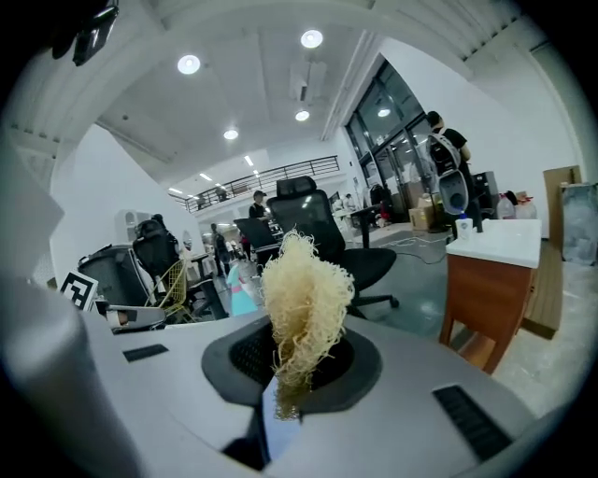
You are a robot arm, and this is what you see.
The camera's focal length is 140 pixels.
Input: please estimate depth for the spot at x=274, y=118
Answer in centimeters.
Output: ~442.8 cm.
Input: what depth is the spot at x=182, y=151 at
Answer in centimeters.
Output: ~440.5 cm.
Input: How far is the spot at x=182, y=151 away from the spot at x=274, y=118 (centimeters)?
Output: ~408.4 cm.
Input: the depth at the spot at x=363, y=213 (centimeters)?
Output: ~85.9 cm.
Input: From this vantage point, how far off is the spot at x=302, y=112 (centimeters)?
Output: ~399.9 cm.
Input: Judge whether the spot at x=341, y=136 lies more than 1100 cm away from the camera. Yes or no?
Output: No.
